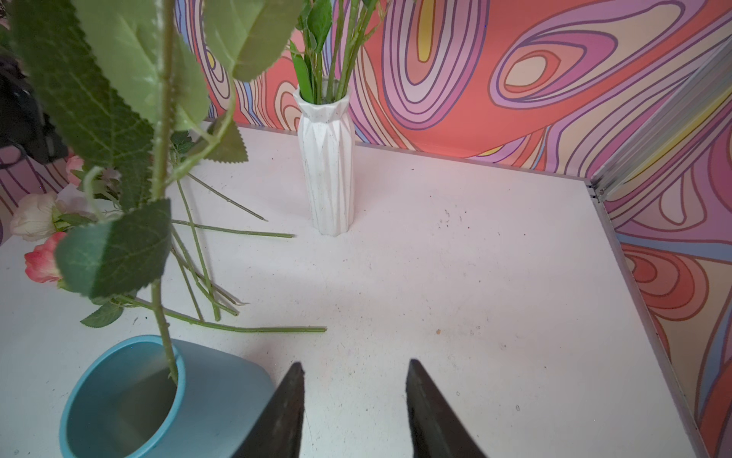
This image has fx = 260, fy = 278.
**Which horizontal direction in the camera image points from the white vase near column 326, row 134 toward the smooth matte blue vase near column 128, row 415: left or right?**
Left

**Between the white vase near column 326, row 134 and the smooth matte blue vase near column 128, row 415, which has the larger pixel column number, counting from the image's left edge: the smooth matte blue vase near column 128, row 415 or the white vase near column 326, row 134?**
The white vase

**Starting a slow downward pan at the top of the picture, which would a viewer see before the other: the smooth matte blue vase near column 128, row 415 or the white vase near column 326, row 134?**
The white vase

**Taking image rows numbered from the bottom, is the row of the smooth matte blue vase near column 128, row 415 minus the row of the white vase near column 326, row 134 positive or negative?**
Negative

